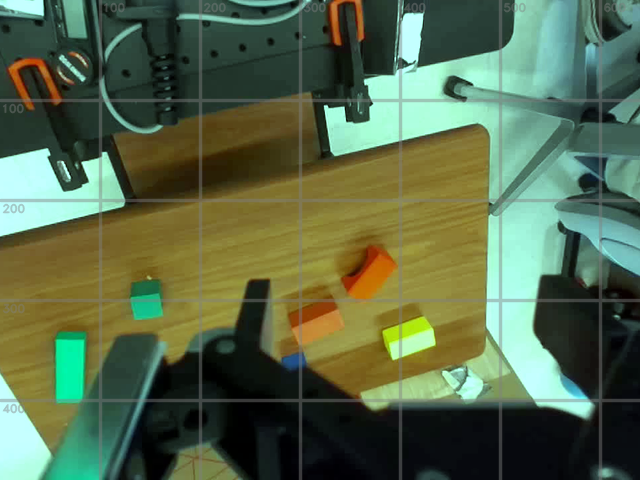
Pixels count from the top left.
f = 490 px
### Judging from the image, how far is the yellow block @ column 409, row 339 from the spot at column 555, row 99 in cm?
107.7 cm

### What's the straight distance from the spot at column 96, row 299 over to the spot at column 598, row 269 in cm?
168.8 cm

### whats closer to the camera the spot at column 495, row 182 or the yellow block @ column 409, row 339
The yellow block @ column 409, row 339

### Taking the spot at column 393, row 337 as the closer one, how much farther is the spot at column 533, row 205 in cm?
93.6 cm

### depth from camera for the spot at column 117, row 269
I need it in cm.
52.8 cm

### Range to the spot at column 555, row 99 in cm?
139.4 cm

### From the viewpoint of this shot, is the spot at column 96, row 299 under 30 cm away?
No

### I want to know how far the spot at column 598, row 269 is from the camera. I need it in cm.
170.6 cm

